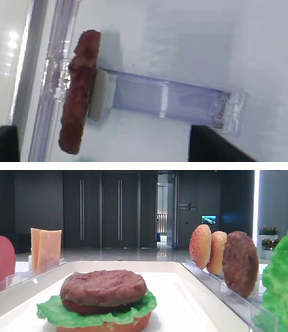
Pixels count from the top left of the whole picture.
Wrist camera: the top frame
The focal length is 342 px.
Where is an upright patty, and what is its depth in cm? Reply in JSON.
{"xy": [78, 102], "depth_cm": 21.2}
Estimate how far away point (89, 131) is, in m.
0.31
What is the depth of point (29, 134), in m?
0.31
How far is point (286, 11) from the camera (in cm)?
30.1
